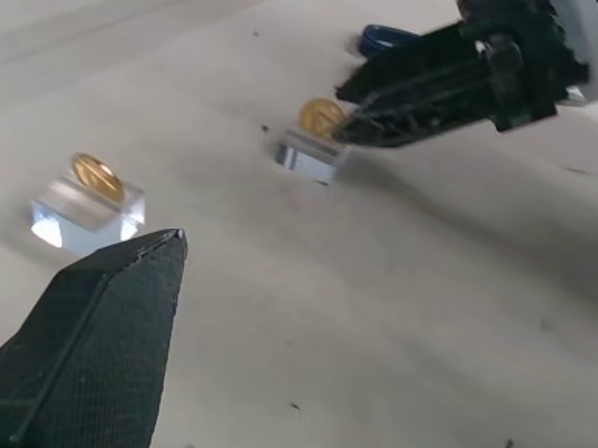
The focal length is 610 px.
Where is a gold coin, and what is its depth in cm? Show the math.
Location: (98, 178)
Edges: (73, 162), (122, 192)
Size in pixels = √((122 - 73)² + (192 - 162)²) = 57 px
Real size ≈ 2.4 cm
Distance from the camera = focal length × real size / size in pixels = 610 × 2.4 / 57 = 25.7 cm
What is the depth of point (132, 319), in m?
0.077
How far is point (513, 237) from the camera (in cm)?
29.8
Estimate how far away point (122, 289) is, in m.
0.076
